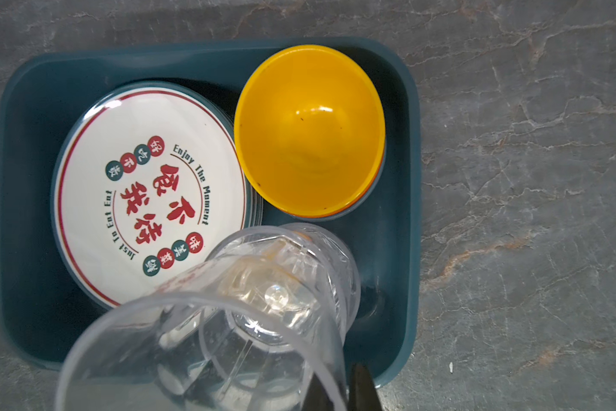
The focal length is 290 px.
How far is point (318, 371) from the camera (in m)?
0.086
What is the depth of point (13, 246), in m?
0.253
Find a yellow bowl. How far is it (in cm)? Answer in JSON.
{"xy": [309, 123], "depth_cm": 23.7}
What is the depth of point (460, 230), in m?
0.272
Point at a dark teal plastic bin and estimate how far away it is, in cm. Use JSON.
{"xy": [54, 87], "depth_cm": 25.9}
